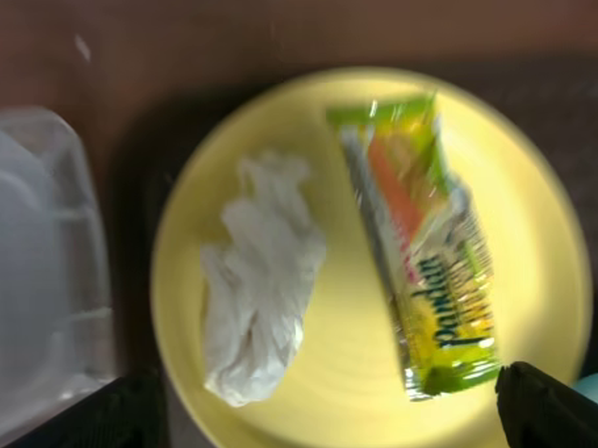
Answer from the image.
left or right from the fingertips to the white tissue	left
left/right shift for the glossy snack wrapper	right by 4.4cm
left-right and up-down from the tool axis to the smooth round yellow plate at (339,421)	right by 0.5cm; down by 8.1cm
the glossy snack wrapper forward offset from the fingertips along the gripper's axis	10.0cm
